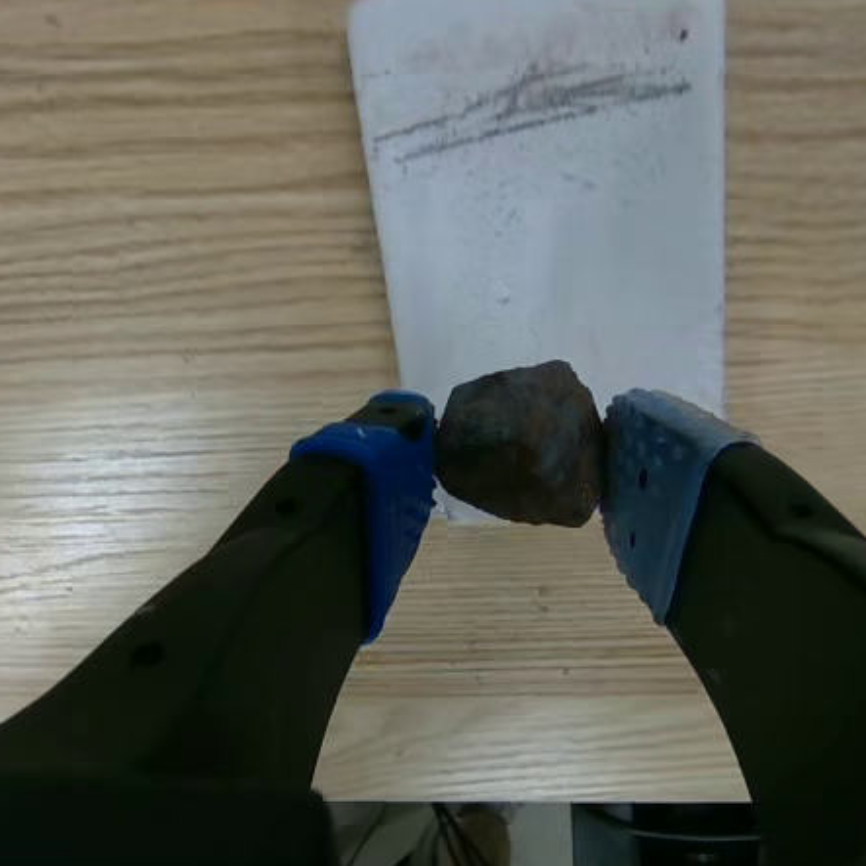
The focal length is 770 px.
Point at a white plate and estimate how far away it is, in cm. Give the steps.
Location: (546, 202)
Edges: (370, 182), (724, 182)
Apparent size = 724 - 370 = 354 px
True size: about 6.1 cm
Distance from the camera = focal length * true size / apparent size = 770 * 6.1 / 354 = 13.3 cm
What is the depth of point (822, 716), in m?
0.087
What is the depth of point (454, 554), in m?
0.178
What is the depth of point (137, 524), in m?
0.183
